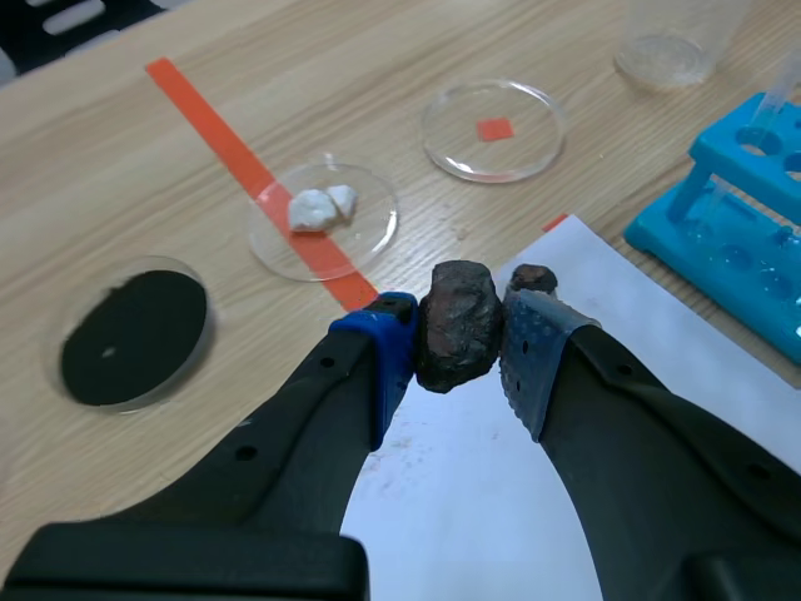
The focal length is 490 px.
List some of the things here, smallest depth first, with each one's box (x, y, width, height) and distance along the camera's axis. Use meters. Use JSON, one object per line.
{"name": "white paper sheet", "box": [342, 217, 459, 384], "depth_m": 0.211}
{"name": "blue test tube rack", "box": [625, 94, 176, 270], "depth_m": 0.244}
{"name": "clear test tube", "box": [687, 177, 45, 76], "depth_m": 0.256}
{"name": "clear petri dish", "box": [43, 257, 171, 156], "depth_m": 0.263}
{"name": "black powder", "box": [60, 270, 149, 136], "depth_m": 0.263}
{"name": "orange tape strip", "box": [146, 58, 232, 253], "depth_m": 0.282}
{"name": "clear petri dish", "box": [247, 154, 152, 128], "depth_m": 0.284}
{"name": "white rock", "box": [288, 189, 50, 43], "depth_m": 0.284}
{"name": "white rock", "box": [327, 185, 31, 35], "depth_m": 0.289}
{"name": "clear plastic cup", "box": [616, 0, 135, 88], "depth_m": 0.318}
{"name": "clear petri dish", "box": [422, 80, 145, 103], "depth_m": 0.324}

